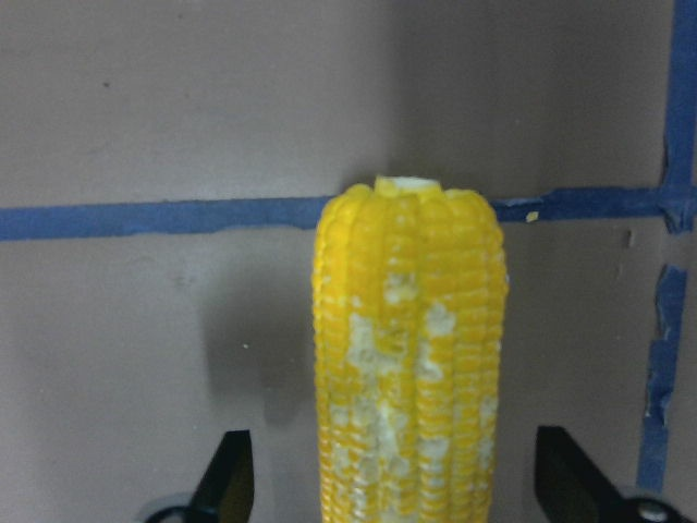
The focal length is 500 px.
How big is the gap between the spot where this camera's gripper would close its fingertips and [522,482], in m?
0.057

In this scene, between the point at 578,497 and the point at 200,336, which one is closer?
the point at 578,497

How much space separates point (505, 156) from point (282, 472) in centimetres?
13.0

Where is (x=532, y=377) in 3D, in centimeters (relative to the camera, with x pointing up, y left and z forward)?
(-3.9, -6.2, 17.2)

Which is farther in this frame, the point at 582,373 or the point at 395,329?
the point at 582,373

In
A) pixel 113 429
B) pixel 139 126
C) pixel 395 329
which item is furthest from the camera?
pixel 113 429

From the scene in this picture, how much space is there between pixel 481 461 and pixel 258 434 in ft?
0.256

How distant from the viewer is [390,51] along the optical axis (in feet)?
0.486

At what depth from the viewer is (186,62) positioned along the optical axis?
14.7 cm

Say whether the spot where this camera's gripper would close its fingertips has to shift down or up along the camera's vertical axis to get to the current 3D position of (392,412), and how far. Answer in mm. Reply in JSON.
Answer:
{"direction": "up", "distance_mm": 22}

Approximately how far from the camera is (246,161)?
0.503ft

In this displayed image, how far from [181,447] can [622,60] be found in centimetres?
18.8

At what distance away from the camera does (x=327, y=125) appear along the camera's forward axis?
0.152 metres

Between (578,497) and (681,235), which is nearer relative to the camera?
(578,497)

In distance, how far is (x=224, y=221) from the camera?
15.7 cm

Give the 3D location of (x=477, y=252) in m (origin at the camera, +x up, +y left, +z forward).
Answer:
(0.003, -0.029, 0.116)

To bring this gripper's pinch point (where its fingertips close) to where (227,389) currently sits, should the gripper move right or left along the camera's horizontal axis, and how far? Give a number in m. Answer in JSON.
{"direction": "left", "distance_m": 0.054}

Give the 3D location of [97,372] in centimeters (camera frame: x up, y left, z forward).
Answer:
(-3.6, 8.4, 16.6)

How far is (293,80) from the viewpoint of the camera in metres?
0.149

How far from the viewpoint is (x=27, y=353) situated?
16.4 cm

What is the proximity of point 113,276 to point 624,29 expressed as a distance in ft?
0.567

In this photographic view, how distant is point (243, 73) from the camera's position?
0.486 feet

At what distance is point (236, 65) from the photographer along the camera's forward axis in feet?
0.484

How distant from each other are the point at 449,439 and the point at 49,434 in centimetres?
13.6

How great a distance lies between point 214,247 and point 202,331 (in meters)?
0.028

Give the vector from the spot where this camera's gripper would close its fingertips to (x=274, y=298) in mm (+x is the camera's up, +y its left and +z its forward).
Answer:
(46, 37, 3)

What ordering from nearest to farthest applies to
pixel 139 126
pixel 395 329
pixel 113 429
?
pixel 395 329 < pixel 139 126 < pixel 113 429
